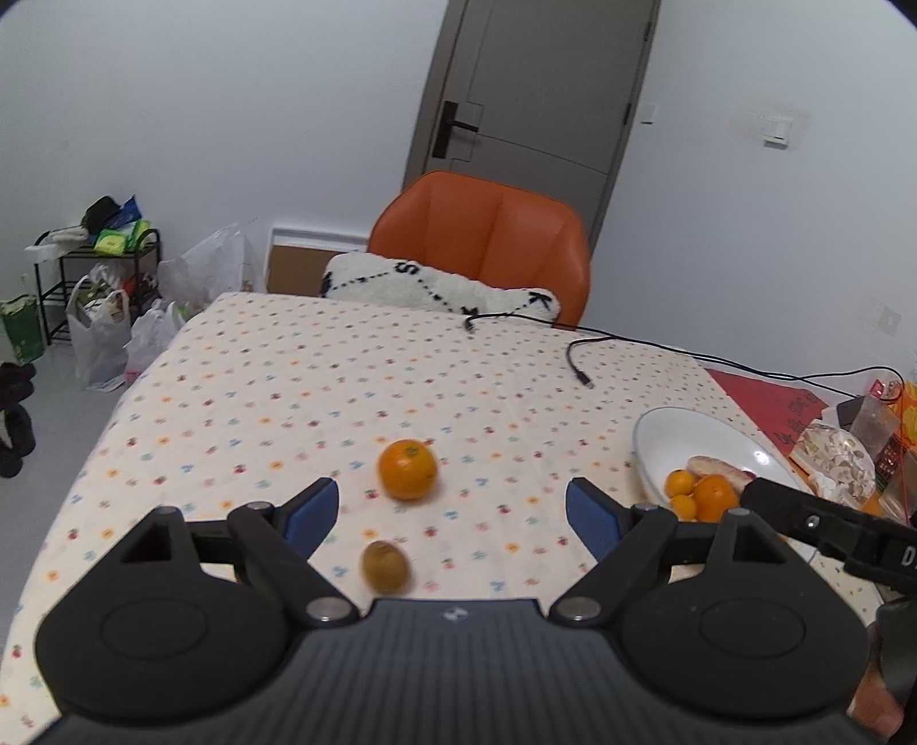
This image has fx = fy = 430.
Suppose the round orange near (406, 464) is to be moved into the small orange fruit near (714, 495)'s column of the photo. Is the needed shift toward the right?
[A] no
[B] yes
B
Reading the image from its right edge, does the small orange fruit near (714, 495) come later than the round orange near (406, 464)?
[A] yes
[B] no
B
